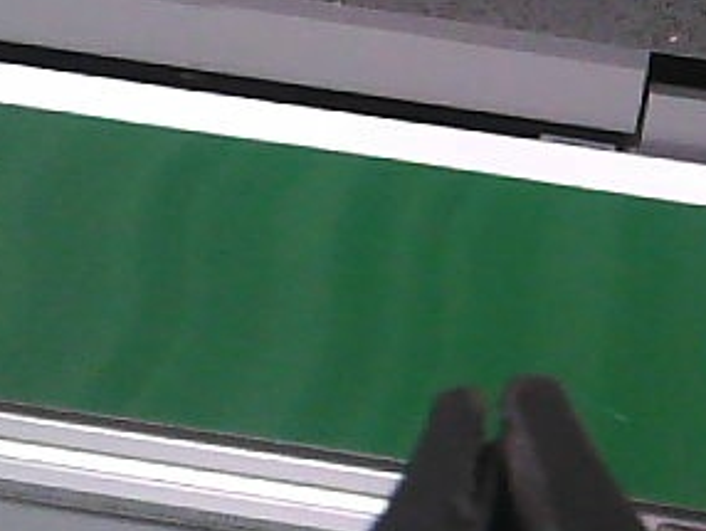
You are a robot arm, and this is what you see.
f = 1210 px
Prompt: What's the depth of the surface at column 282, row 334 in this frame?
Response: 13.0 inches.

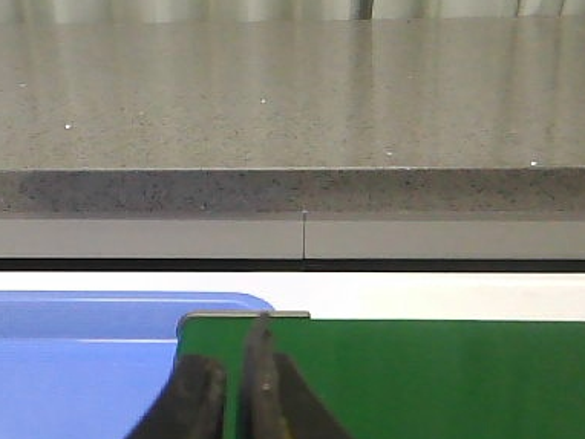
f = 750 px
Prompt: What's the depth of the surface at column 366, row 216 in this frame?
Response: 24.3 inches.

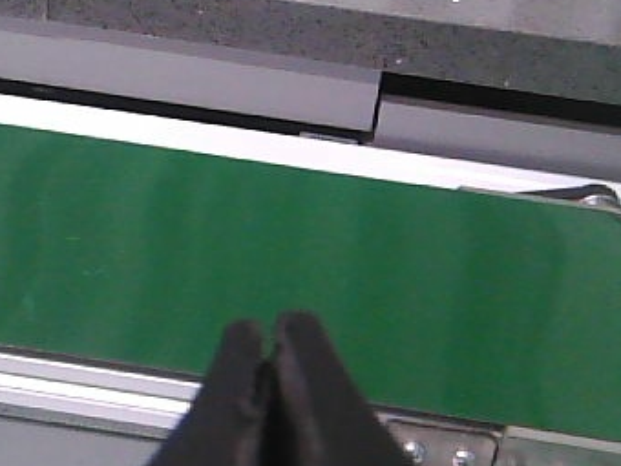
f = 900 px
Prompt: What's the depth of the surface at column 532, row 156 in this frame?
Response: 24.2 inches.

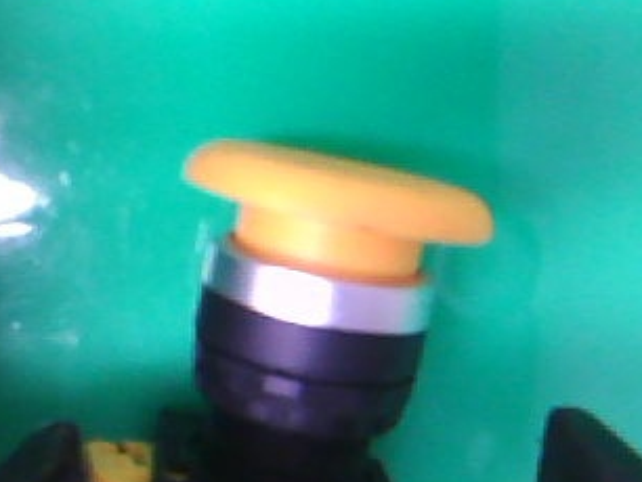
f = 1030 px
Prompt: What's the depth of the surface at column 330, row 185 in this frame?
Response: 4.5 inches.

